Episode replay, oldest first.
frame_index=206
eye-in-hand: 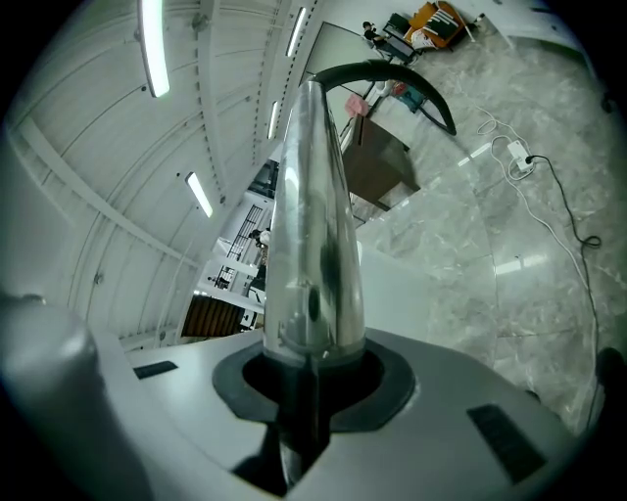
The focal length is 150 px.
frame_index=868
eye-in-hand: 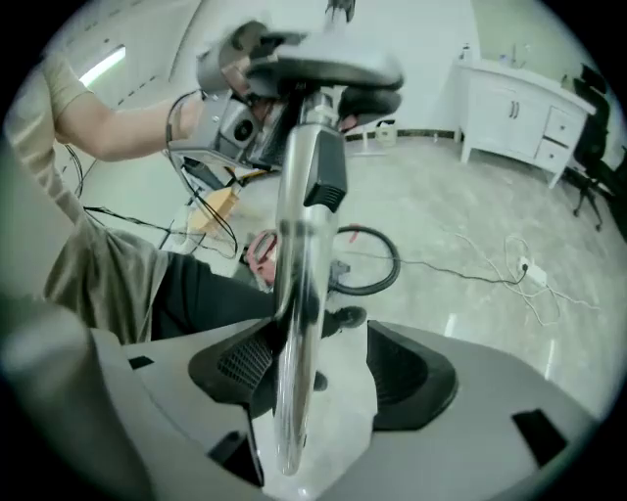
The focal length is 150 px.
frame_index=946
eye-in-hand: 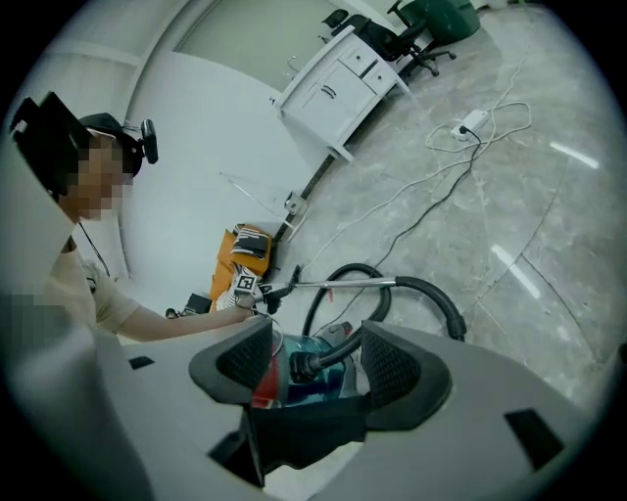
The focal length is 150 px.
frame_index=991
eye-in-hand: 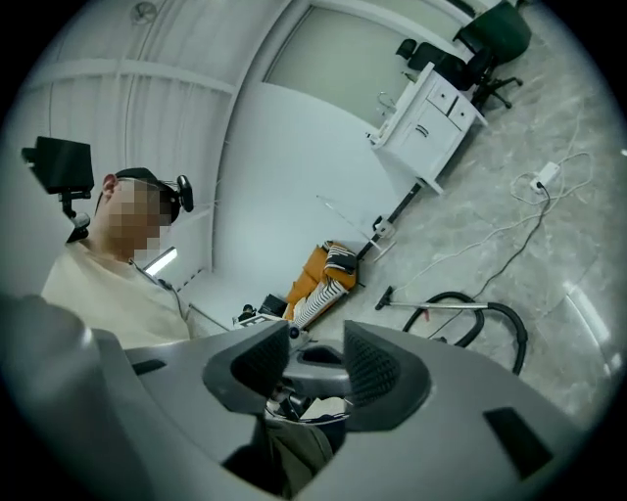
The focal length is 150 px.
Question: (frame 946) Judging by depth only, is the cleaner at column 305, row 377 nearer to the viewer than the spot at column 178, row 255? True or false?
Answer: true

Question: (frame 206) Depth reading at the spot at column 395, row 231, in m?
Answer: 1.3m

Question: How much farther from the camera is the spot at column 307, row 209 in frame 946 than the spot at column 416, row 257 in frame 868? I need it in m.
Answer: 1.0m

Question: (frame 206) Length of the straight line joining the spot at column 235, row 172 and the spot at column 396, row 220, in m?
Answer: 4.0m

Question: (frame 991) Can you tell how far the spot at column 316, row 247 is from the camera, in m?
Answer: 2.2m

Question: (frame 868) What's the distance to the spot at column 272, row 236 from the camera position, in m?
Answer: 0.6m

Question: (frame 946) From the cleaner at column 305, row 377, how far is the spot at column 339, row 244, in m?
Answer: 0.7m

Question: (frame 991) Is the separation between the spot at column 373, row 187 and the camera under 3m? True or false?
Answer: true

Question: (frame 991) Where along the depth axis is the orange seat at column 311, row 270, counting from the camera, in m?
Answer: 2.3m

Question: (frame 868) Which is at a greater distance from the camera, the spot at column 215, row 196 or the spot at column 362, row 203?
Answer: the spot at column 215, row 196

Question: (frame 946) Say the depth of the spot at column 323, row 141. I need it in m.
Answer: 1.2m

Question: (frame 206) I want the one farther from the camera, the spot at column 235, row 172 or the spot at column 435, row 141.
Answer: the spot at column 235, row 172

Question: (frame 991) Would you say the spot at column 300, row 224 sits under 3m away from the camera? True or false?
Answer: true

